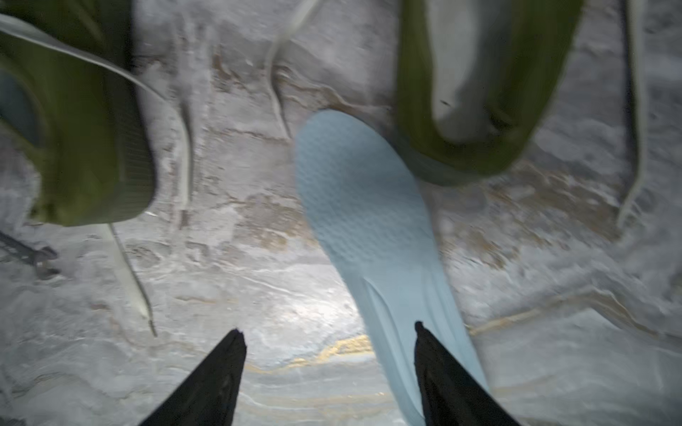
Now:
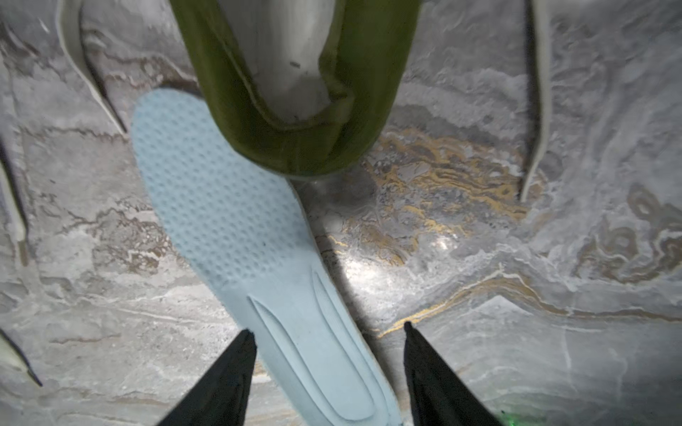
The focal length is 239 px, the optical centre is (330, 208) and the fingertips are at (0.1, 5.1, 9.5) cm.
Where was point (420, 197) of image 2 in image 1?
[524, 214]
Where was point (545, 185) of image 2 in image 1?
[639, 216]
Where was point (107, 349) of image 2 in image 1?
[222, 311]
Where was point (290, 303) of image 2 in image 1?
[399, 289]
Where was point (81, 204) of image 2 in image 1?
[237, 187]
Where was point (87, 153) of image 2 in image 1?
[253, 150]
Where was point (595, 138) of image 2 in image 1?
out of view
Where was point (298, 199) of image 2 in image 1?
[424, 201]
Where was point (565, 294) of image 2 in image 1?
[657, 316]
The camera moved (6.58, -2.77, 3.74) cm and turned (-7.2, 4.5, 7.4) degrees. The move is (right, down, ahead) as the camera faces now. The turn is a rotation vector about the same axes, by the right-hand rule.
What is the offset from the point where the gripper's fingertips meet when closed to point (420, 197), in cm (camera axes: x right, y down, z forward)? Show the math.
Match in image 1: (524, 214)
Lens distortion: small
Corrected for the turn = (524, 214) rotated by (7.2, -4.5, -7.4) degrees = (494, 162)
Disparity in x = 494 - 420 = 74 px
Pixels from centre = 494 - 330 = 164 px
Depth = (focal length * move right - pixels from centre * move ahead) / disparity = (239 * 6.58 - 164 * 3.74) / 74 = (1572.62 - 613.36) / 74 = 959.26 / 74 = 13.0 cm
Right of the camera = (x - centre x) * depth / focal length = (420 - 330) * 13.0 / 239 = 4.9 cm
Down from the camera = (y - centre y) * depth / focal length = (197 - 208) * 13.0 / 239 = -0.6 cm
From the fingertips = (right, down, depth) - fingertips = (4.9, -0.6, 13.0) - (0.1, 5.1, 9.5) = (4.8, -5.7, 3.5) cm
Between the fingers? no
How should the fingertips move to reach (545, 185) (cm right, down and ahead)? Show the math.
Match in image 1: (639, 216)
Lens distortion: small
Corrected for the turn = (639, 216) rotated by (7.2, -4.5, -7.4) degrees = (594, 151)
Disparity in x = 594 - 545 = 49 px
Pixels from centre = 594 - 330 = 264 px
Depth = (focal length * move right - pixels from centre * move ahead) / disparity = (239 * 6.58 - 264 * 3.74) / 49 = (1572.62 - 987.36) / 49 = 585.26 / 49 = 11.9 cm
Right of the camera = (x - centre x) * depth / focal length = (545 - 330) * 11.9 / 239 = 10.7 cm
Down from the camera = (y - centre y) * depth / focal length = (185 - 208) * 11.9 / 239 = -1.1 cm
From the fingertips = (right, down, depth) - fingertips = (10.7, -1.1, 11.9) - (0.1, 5.1, 9.5) = (10.6, -6.2, 2.4) cm
Between the fingers? no
